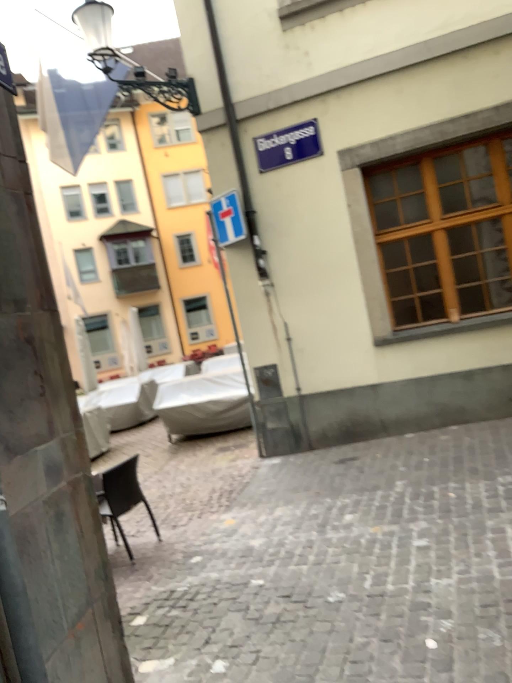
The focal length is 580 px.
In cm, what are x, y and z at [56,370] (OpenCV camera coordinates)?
(-86, 13, 245)

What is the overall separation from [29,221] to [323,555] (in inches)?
109

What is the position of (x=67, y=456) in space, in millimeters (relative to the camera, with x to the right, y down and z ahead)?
(-792, 486, 2395)

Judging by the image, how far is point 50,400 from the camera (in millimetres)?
2369

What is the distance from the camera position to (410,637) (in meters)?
2.66

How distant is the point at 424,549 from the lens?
11.6 feet

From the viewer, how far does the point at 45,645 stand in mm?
2027

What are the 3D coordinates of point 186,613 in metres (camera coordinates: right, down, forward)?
(-0.42, 1.64, 3.45)

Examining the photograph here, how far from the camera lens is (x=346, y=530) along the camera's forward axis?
4141 mm

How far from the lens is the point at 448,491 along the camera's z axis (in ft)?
14.6

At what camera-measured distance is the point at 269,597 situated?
3.38 m

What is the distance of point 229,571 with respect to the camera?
3.93 metres

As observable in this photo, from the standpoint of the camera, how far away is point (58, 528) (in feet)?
7.41

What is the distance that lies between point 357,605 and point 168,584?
59.4 inches
